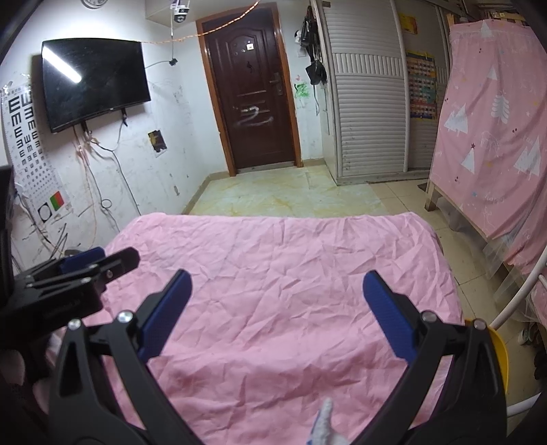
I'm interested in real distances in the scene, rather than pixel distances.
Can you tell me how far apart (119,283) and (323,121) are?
6.979 ft

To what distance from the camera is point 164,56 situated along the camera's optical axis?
55.14 inches

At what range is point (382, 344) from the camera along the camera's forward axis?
0.13 m

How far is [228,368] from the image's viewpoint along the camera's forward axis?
0.456 ft

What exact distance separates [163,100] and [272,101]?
1.17 m

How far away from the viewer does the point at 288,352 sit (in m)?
0.15

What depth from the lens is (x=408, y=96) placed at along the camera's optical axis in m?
1.40

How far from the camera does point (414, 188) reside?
5.583 feet

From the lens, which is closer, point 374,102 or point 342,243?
point 342,243

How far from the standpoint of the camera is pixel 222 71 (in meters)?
1.89

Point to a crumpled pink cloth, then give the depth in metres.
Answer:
(280, 274), 0.238 metres

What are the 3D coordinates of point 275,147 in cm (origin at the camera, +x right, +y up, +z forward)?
(-2.1, 80.7, 239.7)

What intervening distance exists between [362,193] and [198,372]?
186.5 cm

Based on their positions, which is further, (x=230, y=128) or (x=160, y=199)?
(x=230, y=128)

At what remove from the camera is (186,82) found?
188.2 centimetres

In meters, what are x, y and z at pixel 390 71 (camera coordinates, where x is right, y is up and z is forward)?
(0.978, 1.248, 1.298)

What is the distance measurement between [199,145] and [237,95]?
755mm

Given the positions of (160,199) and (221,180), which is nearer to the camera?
(160,199)
